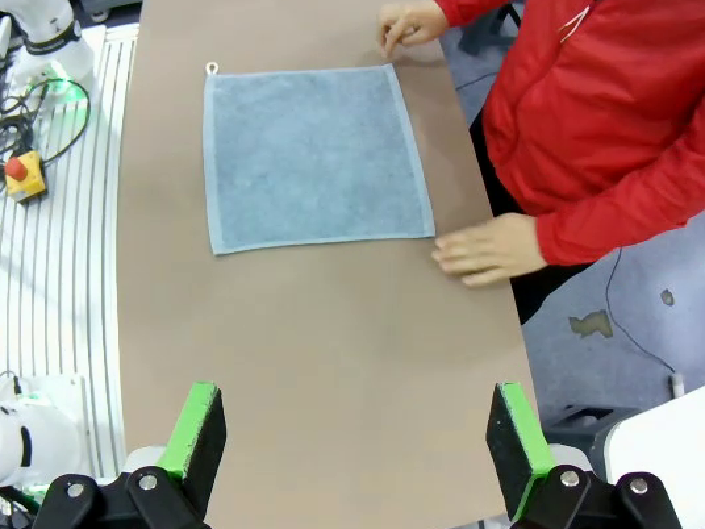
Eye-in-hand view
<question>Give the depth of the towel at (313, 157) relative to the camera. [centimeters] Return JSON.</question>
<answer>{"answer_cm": 75.6}</answer>
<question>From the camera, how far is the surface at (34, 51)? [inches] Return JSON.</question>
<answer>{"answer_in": 30.3}</answer>
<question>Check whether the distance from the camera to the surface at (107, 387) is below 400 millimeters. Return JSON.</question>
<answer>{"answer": false}</answer>
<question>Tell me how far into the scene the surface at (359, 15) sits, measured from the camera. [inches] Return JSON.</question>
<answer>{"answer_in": 34.7}</answer>
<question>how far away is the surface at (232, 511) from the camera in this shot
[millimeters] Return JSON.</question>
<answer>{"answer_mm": 566}</answer>
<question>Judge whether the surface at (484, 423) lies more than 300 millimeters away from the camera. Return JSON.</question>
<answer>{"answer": true}</answer>
